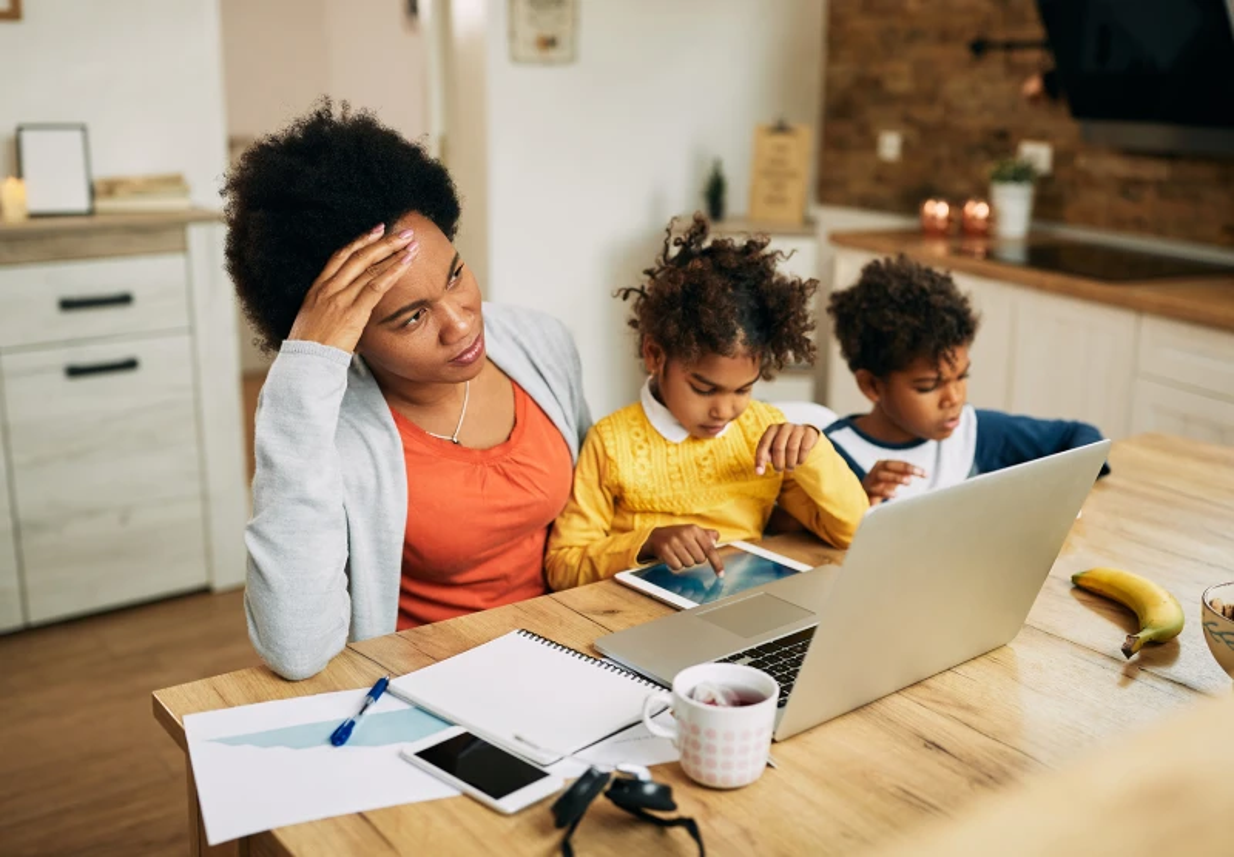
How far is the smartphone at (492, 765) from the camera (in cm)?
104.7
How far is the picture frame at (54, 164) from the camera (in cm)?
311.1
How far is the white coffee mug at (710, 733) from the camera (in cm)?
101.1
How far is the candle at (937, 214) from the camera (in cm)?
406.6
